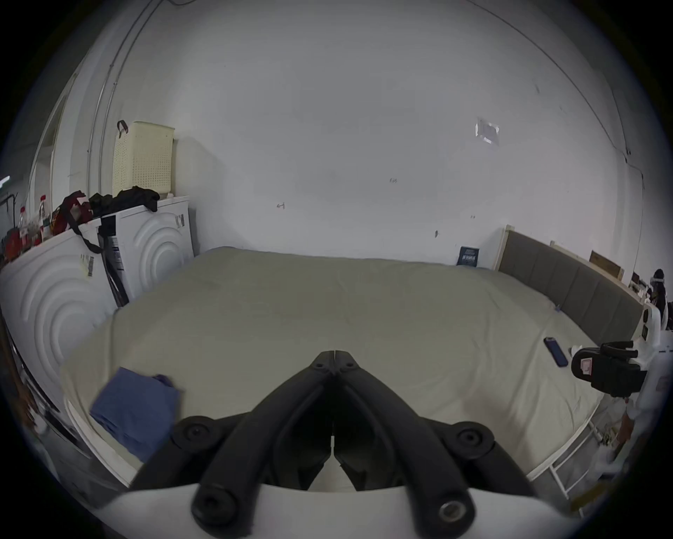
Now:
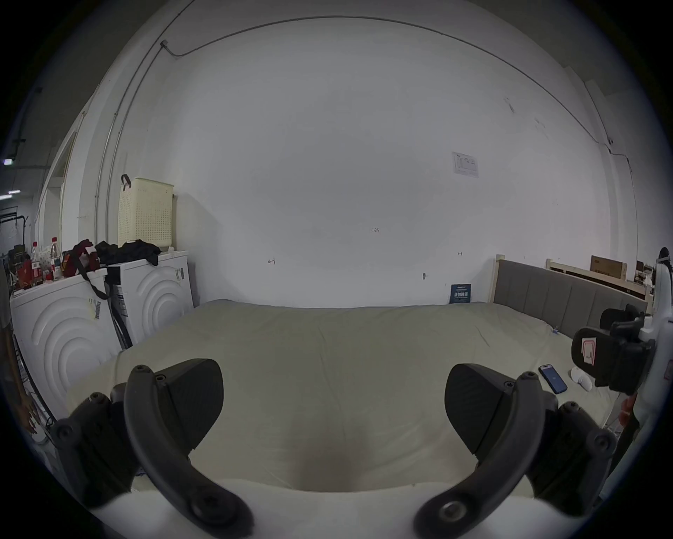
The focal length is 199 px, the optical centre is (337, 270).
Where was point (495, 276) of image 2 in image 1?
[503, 245]
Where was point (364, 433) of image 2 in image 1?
[397, 387]
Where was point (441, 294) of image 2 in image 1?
[450, 255]
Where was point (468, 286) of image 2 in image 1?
[476, 251]
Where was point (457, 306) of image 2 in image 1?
[466, 268]
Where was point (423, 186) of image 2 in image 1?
[444, 145]
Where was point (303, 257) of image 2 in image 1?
[315, 203]
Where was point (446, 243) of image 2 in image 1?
[461, 204]
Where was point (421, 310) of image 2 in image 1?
[432, 267]
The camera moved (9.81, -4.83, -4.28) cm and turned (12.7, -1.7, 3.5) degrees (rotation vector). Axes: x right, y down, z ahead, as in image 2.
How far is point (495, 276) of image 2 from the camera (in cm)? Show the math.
In image 1: (503, 245)
Lens distortion: too large to triangulate
Depth by eye ≈ 114.1 cm
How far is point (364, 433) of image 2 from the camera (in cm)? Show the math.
In image 1: (397, 387)
Lens distortion: too large to triangulate
Depth by eye ≈ 34.5 cm
